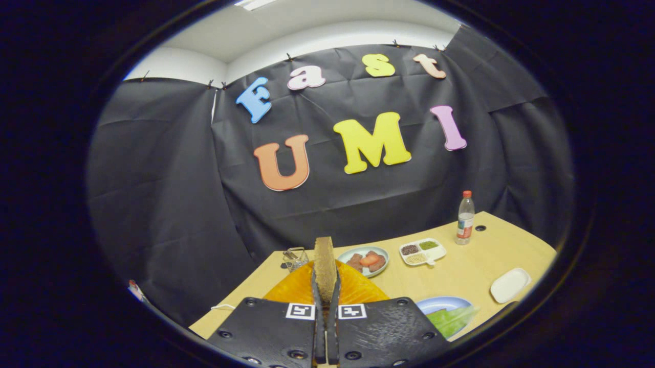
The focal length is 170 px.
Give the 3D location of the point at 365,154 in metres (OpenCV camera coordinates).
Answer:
(0.168, -0.192, 0.821)

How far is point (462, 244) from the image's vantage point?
1.399 feet

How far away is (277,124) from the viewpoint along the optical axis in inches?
33.87

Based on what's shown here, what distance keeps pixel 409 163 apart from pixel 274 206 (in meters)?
0.778

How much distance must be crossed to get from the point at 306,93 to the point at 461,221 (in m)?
1.059

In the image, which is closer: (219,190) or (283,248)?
(219,190)

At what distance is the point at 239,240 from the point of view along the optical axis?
0.802 meters

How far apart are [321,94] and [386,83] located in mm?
404

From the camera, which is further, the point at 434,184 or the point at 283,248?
the point at 283,248

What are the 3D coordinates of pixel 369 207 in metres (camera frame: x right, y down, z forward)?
(0.189, 0.124, 0.826)

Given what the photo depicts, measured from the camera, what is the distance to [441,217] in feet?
2.586

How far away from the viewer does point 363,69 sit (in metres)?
0.754

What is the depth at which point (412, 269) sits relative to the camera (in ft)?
1.393

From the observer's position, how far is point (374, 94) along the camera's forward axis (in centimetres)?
77.5

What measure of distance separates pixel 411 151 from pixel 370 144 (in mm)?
226

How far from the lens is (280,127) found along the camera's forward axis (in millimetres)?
860
